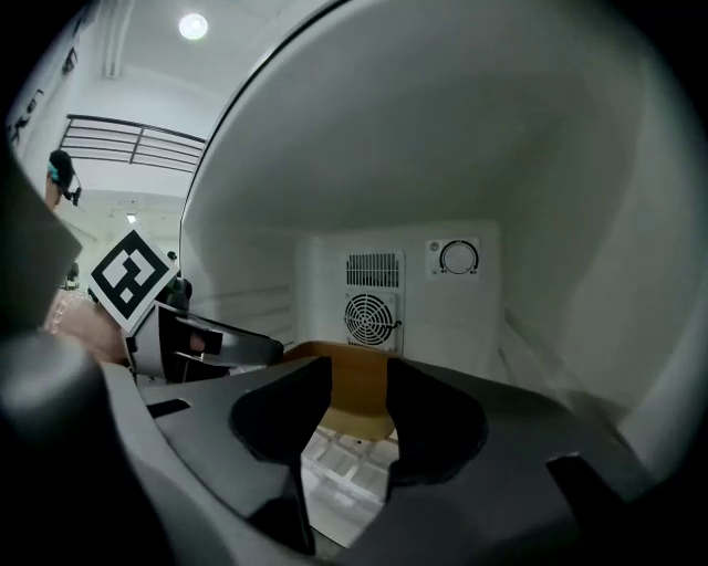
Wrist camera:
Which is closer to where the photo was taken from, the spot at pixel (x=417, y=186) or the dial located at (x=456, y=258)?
The spot at pixel (x=417, y=186).
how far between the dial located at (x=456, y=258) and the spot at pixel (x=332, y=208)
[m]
~0.157 m.
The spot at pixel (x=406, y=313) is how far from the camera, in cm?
~22.3 cm.
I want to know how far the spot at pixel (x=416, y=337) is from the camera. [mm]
~217 mm.
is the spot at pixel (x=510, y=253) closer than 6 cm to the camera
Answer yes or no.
No.
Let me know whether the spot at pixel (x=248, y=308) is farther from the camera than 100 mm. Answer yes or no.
Yes.
